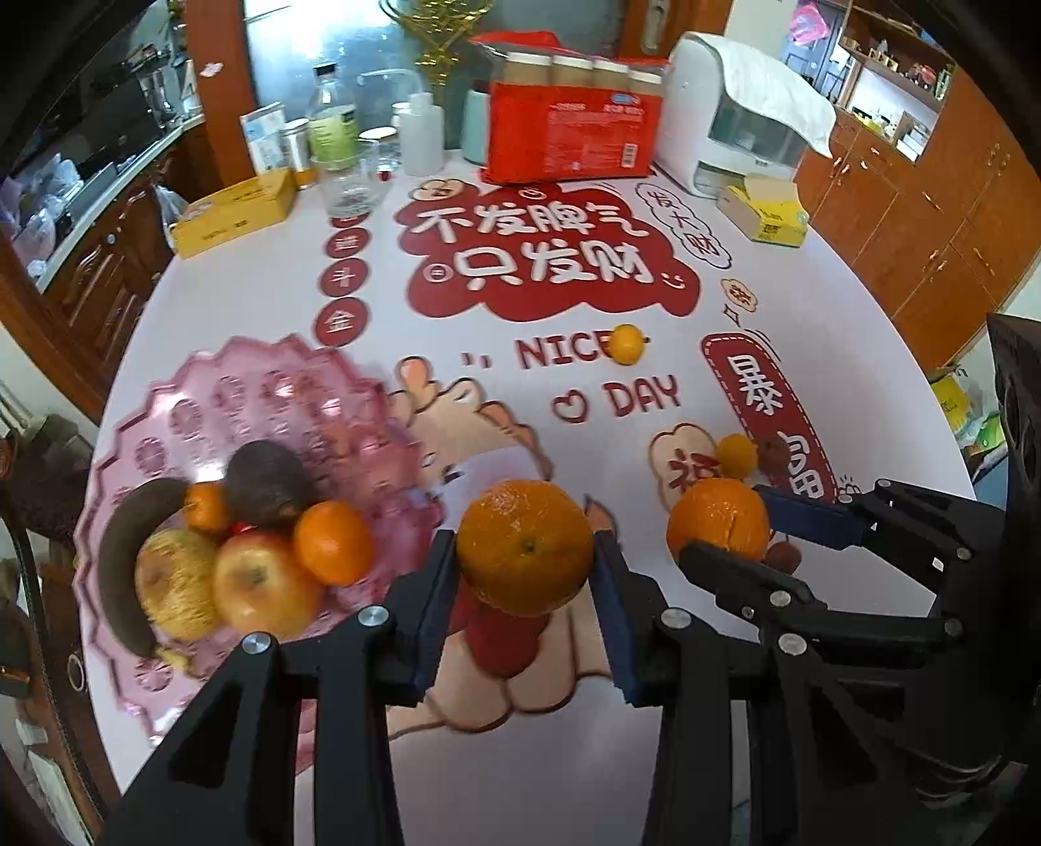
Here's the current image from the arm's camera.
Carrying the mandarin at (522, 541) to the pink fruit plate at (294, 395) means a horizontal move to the left in the frame.
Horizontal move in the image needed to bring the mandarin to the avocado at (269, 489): left.
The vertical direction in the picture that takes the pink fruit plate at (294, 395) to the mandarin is down.
